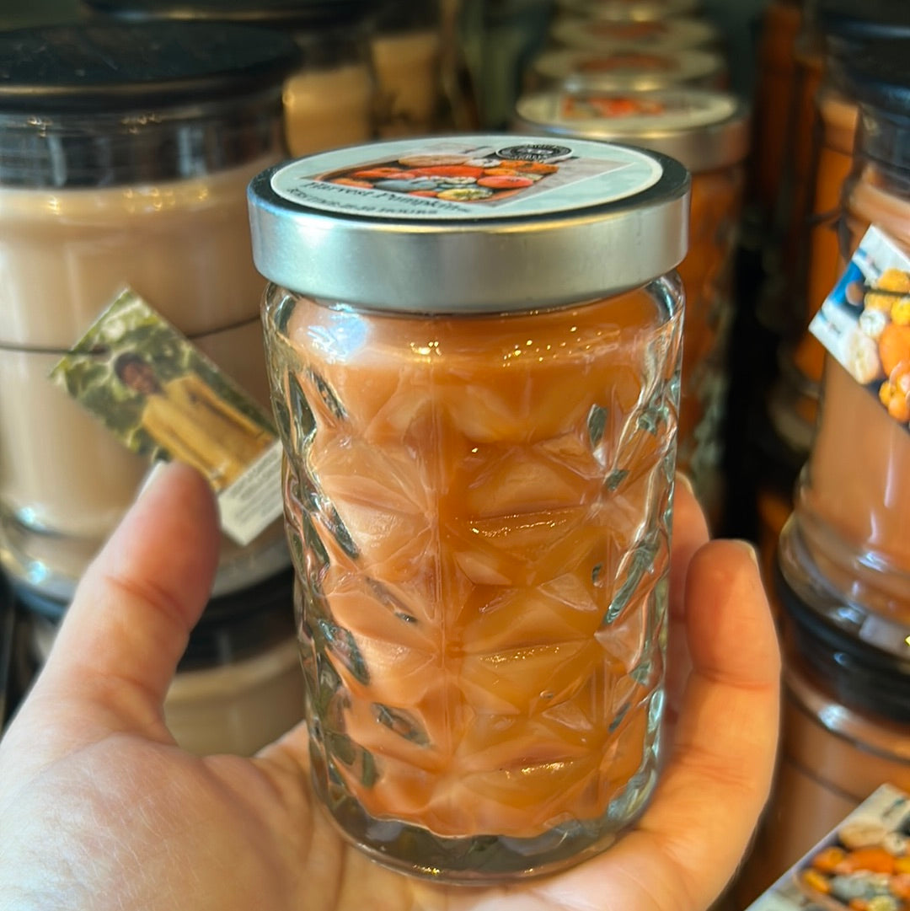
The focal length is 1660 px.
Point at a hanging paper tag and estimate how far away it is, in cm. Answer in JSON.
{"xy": [178, 409], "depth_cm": 40.0}
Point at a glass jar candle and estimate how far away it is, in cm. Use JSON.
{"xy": [479, 484], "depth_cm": 30.8}
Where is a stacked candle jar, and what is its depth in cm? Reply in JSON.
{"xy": [709, 231], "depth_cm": 43.8}
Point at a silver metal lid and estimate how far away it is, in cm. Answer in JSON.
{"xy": [471, 222], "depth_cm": 28.9}
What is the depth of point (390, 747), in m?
0.337
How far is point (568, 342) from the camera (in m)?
0.302
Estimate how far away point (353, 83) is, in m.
0.465
